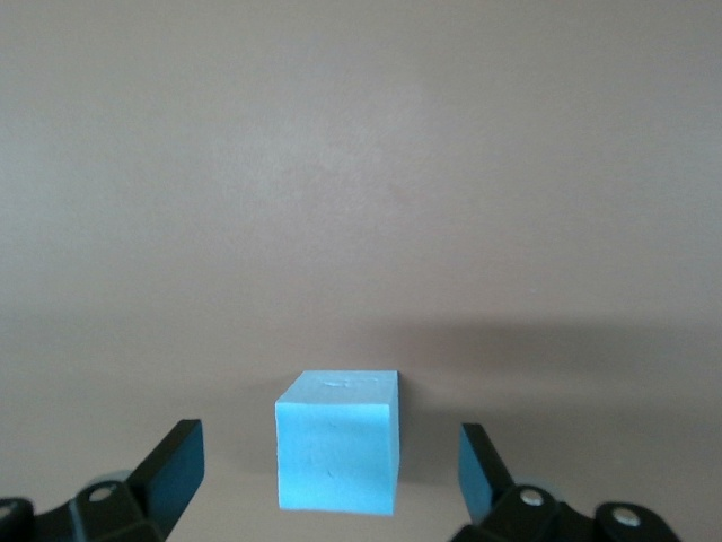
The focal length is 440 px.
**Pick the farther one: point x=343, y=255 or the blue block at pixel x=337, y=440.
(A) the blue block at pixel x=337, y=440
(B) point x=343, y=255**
(B)

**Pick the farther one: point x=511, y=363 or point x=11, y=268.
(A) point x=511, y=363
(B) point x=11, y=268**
(B)

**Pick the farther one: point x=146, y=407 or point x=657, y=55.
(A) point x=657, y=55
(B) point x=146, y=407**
(B)

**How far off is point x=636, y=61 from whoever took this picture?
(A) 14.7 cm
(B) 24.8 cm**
(B)

